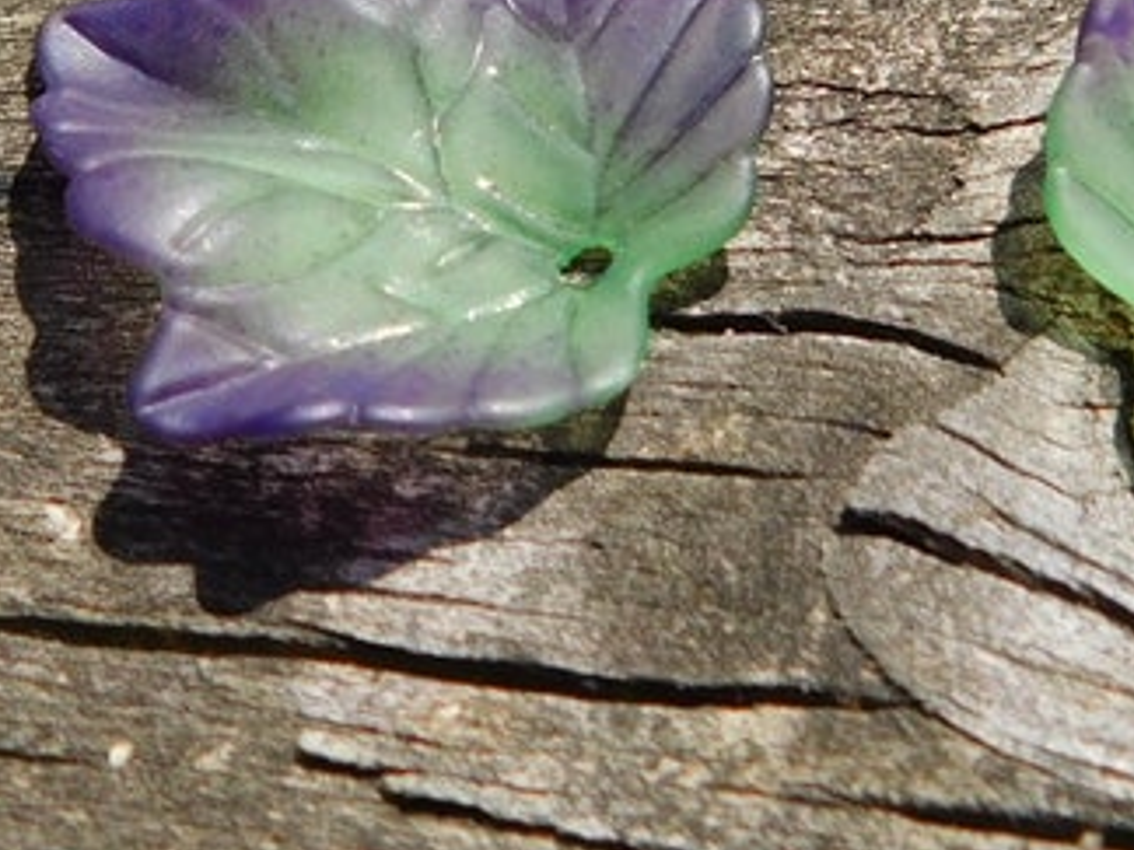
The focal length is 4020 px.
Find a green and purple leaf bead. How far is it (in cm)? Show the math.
Location: (407, 173)
Edges: (71, 215), (764, 117)
Span in pixels = √((764 - 71)² + (215 - 117)²) = 700 px
Actual span ≈ 2.2 cm
Distance from the camera = focal length · actual span / span in pixels = 4020 · 2.2 / 700 = 12.6 cm
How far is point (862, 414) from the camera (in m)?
0.123
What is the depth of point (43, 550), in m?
0.122
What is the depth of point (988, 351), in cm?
12.4
